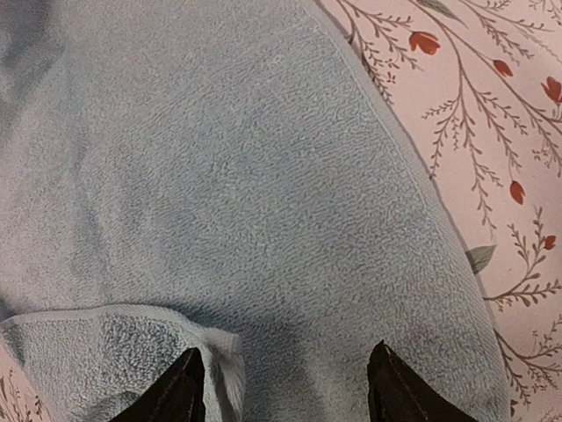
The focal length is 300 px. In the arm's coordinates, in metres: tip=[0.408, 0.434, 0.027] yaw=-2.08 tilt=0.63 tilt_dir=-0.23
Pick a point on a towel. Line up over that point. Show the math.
Towel: pixel (207, 164)
Spot straight below the gripper: (294, 348)
Gap right in the picture ≈ -0.037 m
Gap up in the picture ≈ 0.078 m
Picture right, in the arm's axes = (cos(yaw), sin(yaw)) = (cos(-2.08), sin(-2.08)) = (-0.487, -0.873)
Picture up, in the arm's axes = (-sin(yaw), cos(yaw)) = (0.873, -0.487)
Move = gap right * picture right + gap up * picture up = -0.037 * (-0.487, -0.873) + 0.078 * (0.873, -0.487) = (0.086, -0.006) m
Goal = tip + move = (0.408, 0.434) + (0.086, -0.006) = (0.494, 0.428) m
Distance to move = sqrt(0.086^2 + (-0.006)^2) = 0.086 m
Lined up before the move (within 0.02 m)? 0.086 >= 0.02, so no
